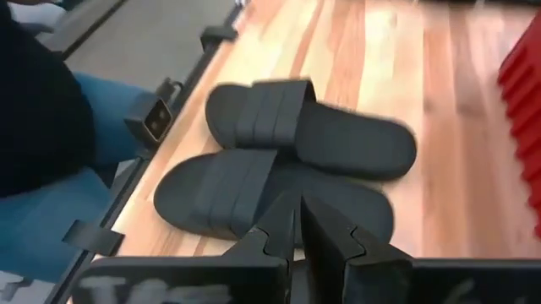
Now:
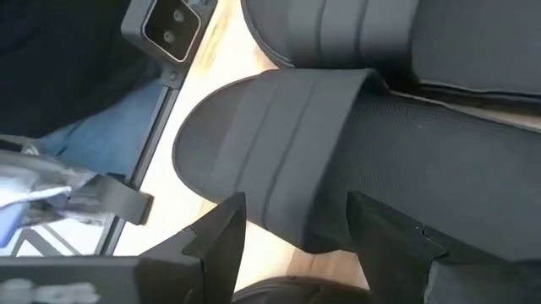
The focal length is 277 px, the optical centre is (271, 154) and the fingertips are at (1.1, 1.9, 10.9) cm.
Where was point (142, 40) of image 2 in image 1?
[140, 125]
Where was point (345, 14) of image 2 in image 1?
[267, 123]
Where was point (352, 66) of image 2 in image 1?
[269, 148]
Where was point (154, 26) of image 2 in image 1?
[148, 118]
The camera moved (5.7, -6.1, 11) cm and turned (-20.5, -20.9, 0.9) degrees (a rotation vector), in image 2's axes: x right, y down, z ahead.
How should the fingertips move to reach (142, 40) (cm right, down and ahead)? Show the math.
Match in image 1: (140, 125)
Lens distortion: small
Corrected for the turn = (140, 125) rotated by (20.5, 20.9, -0.9) degrees = (242, 25)
Shift in x = 242 - 142 = 100 px
Pixels from centre = 242 - 271 = -29 px
Depth = (focal length · move right - pixels from centre · move ahead) / shift = (277 · 5.7 - (-29) · 11) / 100 = (1578.9 - (-319)) / 100 = 1897.9 / 100 = 19.0 cm
Right of the camera ≈ -9.0 cm
Down from the camera ≈ -7.9 cm
Offset = (right, down, depth) - fingertips = (-9.0, -7.9, 19.0) - (1.1, 1.9, 10.9) = (-10.1, -9.8, 8.1) cm
Between the fingers? no
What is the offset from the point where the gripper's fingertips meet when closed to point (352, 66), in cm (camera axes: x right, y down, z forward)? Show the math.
Match in image 1: (269, 148)
Lens distortion: small
Corrected for the turn = (269, 148) rotated by (20.5, 20.9, -0.9) degrees = (379, 37)
Shift in y = 37 - 66 = -29 px
Pixels from centre = 37 - 154 = -117 px
Depth = (focal length · move down - pixels from centre · move ahead) / shift = (277 · (-6.1) - (-117) · 11) / (-29) = (-1689.7 - (-1287)) / (-29) = -402.7 / (-29) = 13.9 cm
Right of the camera = (x - centre x) · depth / focal length = (352 - 271) · 13.9 / 277 = 4.1 cm
Down from the camera = (y - centre y) · depth / focal length = (66 - 154) · 13.9 / 277 = -4.4 cm
Offset = (right, down, depth) - fingertips = (4.1, -4.4, 13.9) - (1.1, 1.9, 10.9) = (3.0, -6.3, 3.0) cm
Between the fingers? no
